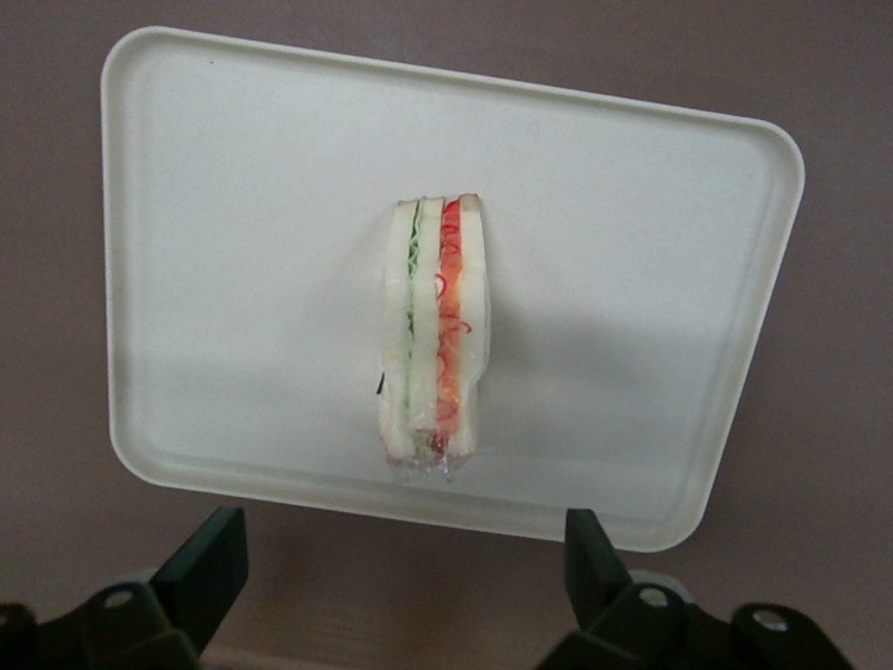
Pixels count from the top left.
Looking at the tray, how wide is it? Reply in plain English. The real width of the tray is roughly 0.270m.
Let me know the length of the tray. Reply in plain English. The object referred to as the tray is roughly 0.384m long.
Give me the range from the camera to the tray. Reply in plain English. The camera depth at the tray is 0.301m.
